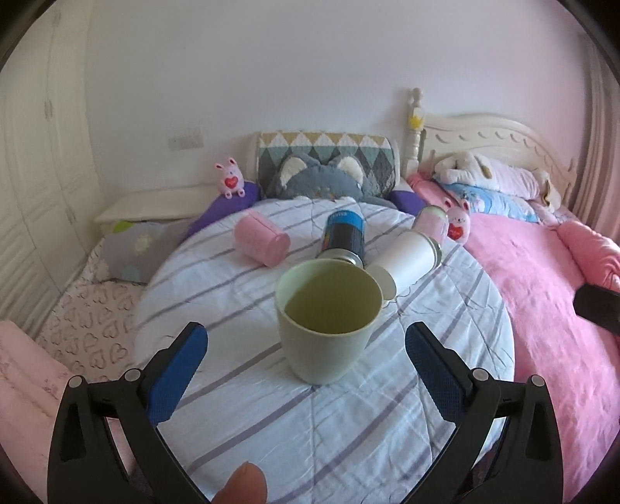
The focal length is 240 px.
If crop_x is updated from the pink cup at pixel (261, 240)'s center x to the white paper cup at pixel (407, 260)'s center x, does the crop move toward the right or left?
Right

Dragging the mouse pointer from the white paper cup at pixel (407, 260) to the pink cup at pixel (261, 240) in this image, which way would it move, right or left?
Left

